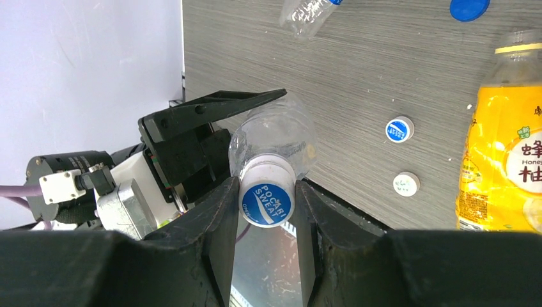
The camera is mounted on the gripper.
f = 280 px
For the blue-and-white bottle cap @ x=399, y=127 to get to the white cap @ x=268, y=175, it must be dragged across the image to the left.
Since the yellow bottle won't move, the white cap @ x=268, y=175 must go to the right in the image to meet it.
Vertical direction in the photo, the yellow bottle to the blue-and-white bottle cap @ x=399, y=127: up.
toward the blue-and-white bottle cap @ x=399, y=127, the camera-relative depth direction for the white cap @ x=268, y=175: farther
the depth move for the white cap @ x=268, y=175 to reach the yellow bottle, relative to the camera, is farther
